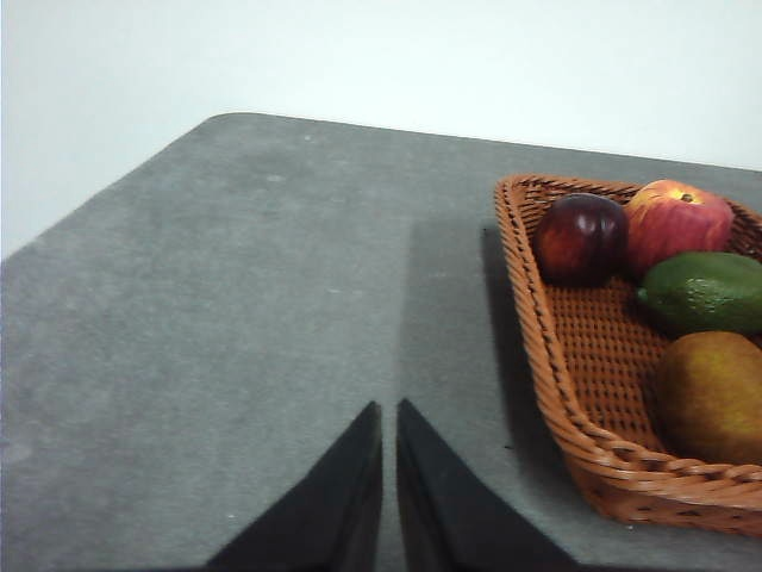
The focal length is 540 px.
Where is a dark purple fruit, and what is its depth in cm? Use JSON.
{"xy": [580, 235], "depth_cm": 35.8}
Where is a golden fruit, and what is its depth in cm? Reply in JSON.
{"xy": [711, 397], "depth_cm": 24.9}
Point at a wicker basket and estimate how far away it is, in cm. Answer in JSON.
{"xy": [561, 359], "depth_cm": 23.6}
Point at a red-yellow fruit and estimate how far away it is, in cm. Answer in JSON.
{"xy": [679, 221], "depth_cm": 35.7}
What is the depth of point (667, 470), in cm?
19.3
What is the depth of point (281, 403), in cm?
28.1
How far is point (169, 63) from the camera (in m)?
0.68
